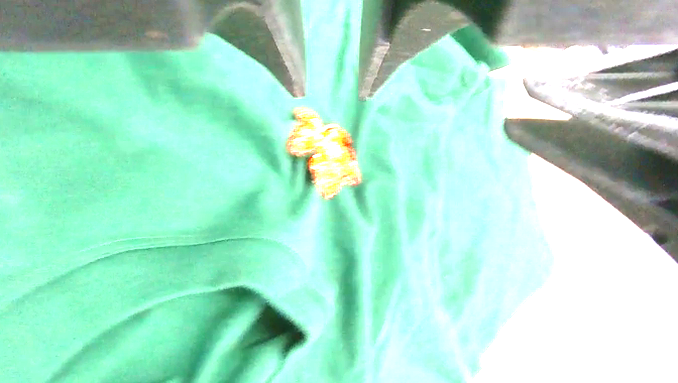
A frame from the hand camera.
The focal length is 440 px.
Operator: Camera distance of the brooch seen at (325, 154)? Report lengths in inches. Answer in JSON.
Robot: {"estimate_in": 8.5}
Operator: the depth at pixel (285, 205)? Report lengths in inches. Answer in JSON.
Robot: {"estimate_in": 7.5}
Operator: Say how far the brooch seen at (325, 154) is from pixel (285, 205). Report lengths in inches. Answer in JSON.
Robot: {"estimate_in": 1.6}
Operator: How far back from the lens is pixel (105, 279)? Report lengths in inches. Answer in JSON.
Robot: {"estimate_in": 5.7}
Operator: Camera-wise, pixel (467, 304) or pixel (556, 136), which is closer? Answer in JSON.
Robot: {"estimate": "pixel (556, 136)"}
